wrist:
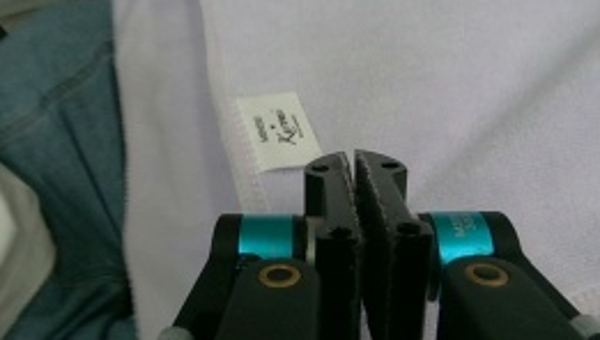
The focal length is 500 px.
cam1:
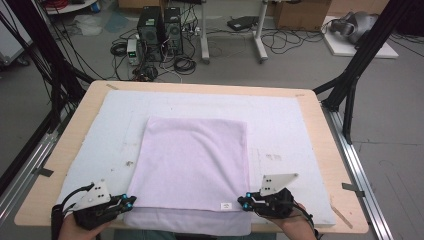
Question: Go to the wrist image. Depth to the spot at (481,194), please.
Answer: 176 mm.

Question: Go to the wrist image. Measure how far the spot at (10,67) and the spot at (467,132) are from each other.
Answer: roughly 315 mm

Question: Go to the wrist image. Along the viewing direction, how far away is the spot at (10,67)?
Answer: It's 347 mm away.

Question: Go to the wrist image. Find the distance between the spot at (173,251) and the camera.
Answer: Somewhere near 171 mm.

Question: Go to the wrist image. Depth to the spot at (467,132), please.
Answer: Approximately 186 mm.

